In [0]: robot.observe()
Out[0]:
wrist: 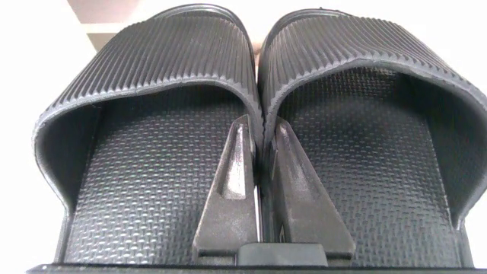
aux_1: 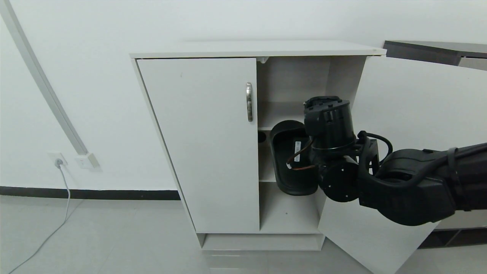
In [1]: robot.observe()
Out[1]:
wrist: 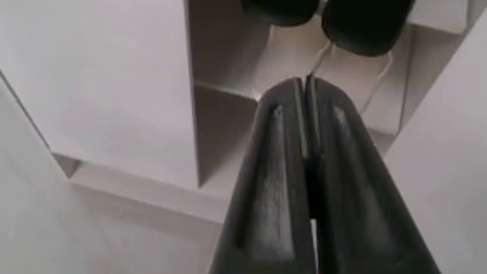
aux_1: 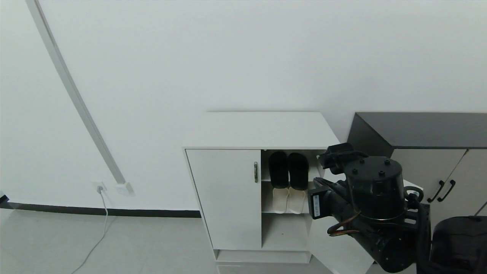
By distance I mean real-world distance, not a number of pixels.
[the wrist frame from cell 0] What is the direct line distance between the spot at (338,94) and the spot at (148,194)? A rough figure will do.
About 180 mm.

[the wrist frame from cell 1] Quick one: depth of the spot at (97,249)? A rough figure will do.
About 936 mm.

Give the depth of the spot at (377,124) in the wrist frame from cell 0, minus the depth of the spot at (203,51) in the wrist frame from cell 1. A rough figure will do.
-506 mm.

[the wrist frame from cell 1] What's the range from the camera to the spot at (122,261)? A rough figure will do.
About 930 mm.

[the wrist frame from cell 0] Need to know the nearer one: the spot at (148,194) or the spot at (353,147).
The spot at (148,194).

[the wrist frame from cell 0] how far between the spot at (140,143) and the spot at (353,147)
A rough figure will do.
About 180 mm.

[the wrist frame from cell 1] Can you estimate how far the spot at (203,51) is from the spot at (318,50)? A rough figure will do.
About 156 mm.

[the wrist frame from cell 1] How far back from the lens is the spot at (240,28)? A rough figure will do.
About 742 mm.

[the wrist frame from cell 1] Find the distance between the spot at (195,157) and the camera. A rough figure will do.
About 819 mm.

